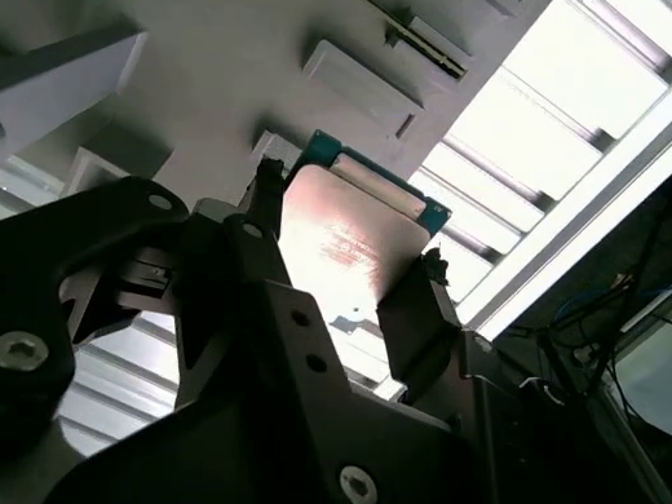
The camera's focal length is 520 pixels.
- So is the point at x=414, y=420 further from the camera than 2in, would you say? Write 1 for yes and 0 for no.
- 1
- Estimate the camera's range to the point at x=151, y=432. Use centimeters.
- 6.4cm
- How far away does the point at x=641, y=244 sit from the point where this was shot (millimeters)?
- 1235mm
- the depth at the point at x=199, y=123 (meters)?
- 0.250m
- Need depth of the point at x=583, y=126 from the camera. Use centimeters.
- 26.1cm
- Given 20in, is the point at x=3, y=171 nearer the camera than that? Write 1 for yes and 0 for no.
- 1
